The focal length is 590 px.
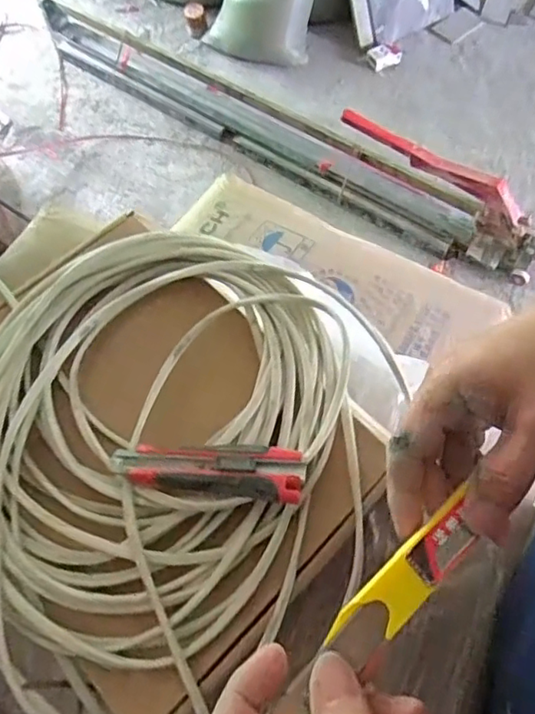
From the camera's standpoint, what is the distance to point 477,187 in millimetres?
1445

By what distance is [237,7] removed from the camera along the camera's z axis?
5.723 feet

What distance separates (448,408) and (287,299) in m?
0.222

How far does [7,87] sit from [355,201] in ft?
4.097

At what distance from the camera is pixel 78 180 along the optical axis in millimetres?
1795

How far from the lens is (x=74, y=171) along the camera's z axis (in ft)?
5.907

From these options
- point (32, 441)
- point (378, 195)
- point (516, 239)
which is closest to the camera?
point (32, 441)

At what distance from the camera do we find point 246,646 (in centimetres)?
42.9

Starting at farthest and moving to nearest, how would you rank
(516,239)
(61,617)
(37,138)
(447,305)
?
(37,138), (516,239), (447,305), (61,617)

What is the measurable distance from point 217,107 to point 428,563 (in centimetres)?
174.9

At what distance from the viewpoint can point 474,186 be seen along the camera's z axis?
1.447 meters

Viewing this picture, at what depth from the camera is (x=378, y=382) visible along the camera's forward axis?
23.66 inches

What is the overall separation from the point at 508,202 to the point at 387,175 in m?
0.361

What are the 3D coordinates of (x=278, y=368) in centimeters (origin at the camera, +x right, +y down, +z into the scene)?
(0.9, 0.7, 47.2)

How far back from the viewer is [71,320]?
0.521 metres

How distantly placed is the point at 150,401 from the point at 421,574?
10.24 inches

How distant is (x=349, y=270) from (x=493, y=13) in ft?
5.523

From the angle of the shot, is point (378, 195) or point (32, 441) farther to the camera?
point (378, 195)

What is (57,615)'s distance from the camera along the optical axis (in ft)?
1.419

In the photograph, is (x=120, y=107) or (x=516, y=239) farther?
(x=120, y=107)

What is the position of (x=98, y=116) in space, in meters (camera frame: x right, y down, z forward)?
(-0.536, -0.767, 1.838)

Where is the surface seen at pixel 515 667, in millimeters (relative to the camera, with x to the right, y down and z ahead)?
(170, 210, 421)

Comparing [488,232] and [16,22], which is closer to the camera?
[488,232]
